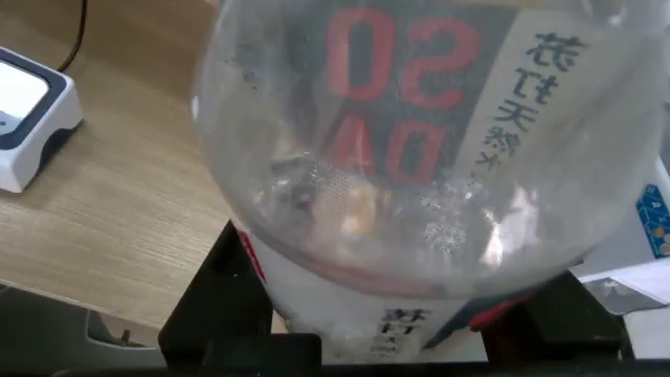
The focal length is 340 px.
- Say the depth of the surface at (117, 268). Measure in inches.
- I'd estimate 13.9 inches.
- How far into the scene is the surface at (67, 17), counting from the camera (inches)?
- Its depth is about 16.7 inches.
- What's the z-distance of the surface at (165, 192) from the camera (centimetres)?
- The surface at (165, 192) sits about 40.6 centimetres away.
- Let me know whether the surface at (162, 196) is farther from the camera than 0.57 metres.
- no
